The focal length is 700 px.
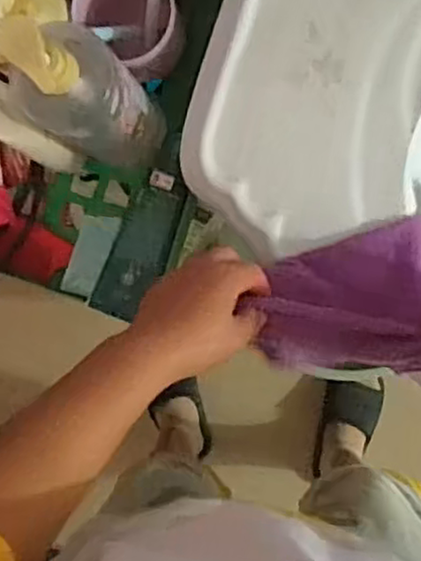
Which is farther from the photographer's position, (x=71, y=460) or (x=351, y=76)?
(x=351, y=76)

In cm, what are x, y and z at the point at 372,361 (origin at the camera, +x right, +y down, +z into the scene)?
(13.8, 6.9, 58.4)

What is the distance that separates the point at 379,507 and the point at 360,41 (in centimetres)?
45.8

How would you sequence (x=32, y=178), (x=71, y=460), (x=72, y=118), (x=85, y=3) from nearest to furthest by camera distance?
1. (x=71, y=460)
2. (x=72, y=118)
3. (x=85, y=3)
4. (x=32, y=178)

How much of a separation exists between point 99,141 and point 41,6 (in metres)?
0.12

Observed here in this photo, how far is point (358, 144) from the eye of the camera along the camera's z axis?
587 millimetres

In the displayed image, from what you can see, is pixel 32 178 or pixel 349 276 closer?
pixel 349 276

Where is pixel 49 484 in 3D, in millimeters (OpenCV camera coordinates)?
(-92, 118, 410)

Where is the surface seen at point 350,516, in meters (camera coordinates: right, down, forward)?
(0.138, 0.232, 0.672)

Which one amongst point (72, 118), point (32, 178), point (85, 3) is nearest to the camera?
point (72, 118)

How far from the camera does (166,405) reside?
125.9cm

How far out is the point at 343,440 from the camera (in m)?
1.20

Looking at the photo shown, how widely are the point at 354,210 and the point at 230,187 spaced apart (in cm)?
10.6

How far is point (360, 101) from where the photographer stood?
0.59 meters

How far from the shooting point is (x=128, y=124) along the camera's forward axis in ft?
1.92

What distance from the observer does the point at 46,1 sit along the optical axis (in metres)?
0.59

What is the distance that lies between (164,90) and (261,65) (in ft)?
0.42

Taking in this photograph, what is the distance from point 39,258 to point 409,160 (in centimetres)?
36.6

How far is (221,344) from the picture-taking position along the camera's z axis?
500mm

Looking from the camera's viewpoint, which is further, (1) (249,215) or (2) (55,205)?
(2) (55,205)

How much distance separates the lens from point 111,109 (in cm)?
54.1

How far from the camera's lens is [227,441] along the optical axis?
1415 millimetres

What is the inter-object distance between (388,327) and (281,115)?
0.656ft
